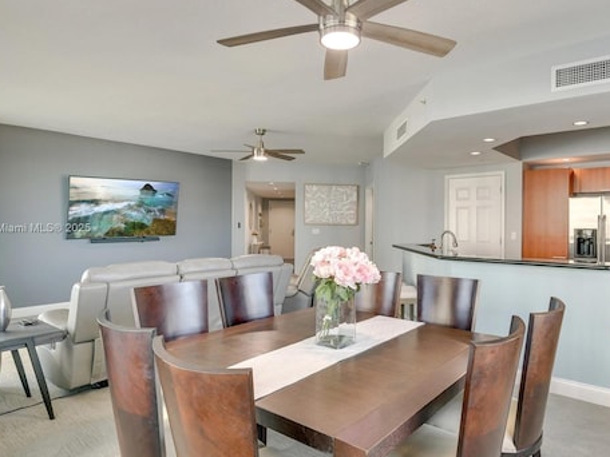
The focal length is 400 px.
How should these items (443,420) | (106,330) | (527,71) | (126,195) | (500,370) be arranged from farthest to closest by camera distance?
1. (126,195)
2. (527,71)
3. (443,420)
4. (106,330)
5. (500,370)

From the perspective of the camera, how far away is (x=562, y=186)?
15.9 feet

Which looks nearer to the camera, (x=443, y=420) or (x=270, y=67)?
(x=443, y=420)

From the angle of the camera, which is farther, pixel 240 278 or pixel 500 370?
pixel 240 278

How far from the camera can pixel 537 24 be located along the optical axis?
88.7 inches

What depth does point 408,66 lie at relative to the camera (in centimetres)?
299

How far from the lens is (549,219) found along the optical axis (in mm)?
4963

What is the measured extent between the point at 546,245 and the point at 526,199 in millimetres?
660

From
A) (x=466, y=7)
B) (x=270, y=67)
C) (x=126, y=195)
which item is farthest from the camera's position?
(x=126, y=195)

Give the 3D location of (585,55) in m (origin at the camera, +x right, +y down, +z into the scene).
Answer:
(1.81, -1.12, 2.42)

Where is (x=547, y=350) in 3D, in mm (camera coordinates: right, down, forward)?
(933, 470, 1451)

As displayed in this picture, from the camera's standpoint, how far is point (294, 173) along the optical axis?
26.9 feet

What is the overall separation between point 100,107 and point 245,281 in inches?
124

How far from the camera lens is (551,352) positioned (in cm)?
148

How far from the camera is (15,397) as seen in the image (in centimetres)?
308

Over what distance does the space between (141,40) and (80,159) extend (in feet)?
12.8

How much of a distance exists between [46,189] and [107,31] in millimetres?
3899

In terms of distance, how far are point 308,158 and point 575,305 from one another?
18.1 feet

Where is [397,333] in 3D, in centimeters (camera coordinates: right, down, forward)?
(48, 54, 203)

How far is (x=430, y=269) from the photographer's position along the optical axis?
3775mm

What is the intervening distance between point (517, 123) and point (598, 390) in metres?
2.11

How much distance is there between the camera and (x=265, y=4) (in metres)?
2.26

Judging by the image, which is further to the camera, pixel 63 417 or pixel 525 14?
pixel 63 417
